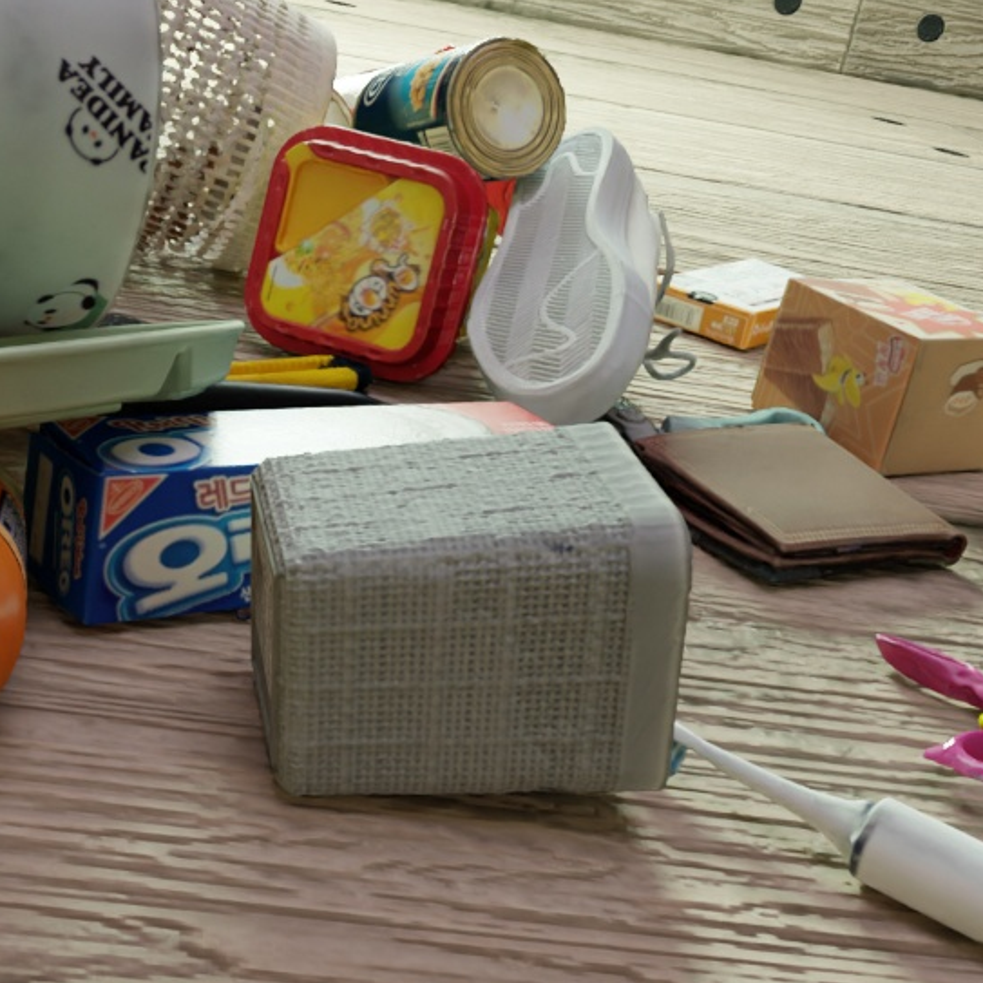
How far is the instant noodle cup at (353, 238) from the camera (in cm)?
86.9
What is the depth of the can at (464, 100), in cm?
91.1
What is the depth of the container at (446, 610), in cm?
49.6
